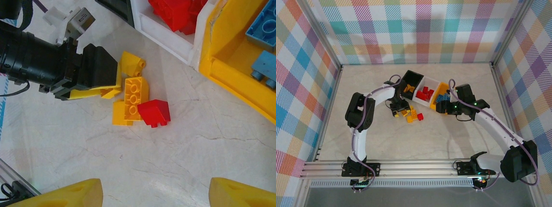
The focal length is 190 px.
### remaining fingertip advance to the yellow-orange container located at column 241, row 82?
Around 11.2 centimetres

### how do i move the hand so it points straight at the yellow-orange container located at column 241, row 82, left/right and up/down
Right 8.5 centimetres; up 2.1 centimetres

